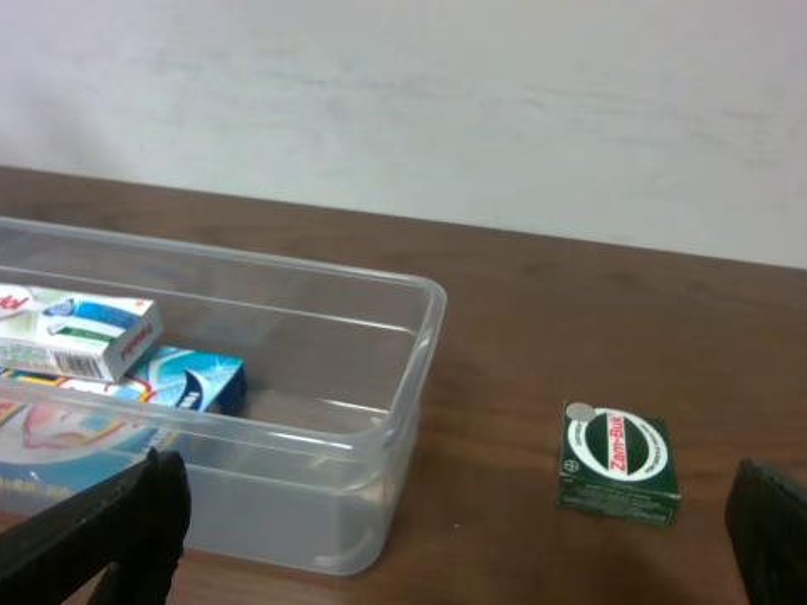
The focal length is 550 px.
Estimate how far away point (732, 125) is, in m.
0.52
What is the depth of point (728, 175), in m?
0.55
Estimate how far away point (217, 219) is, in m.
0.58
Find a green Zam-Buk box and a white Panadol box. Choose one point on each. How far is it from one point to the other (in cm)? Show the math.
Green Zam-Buk box: at (617, 469), depth ≈ 29.1 cm
White Panadol box: at (34, 328), depth ≈ 29.6 cm
Gap in the image plane ≈ 32.6 cm
Depth gap = 29.6 - 29.1 = 0.5 cm
Distance = √(gap in the image plane² + depth gap²) = √(32.6² + 0.5²) = 32.6 cm
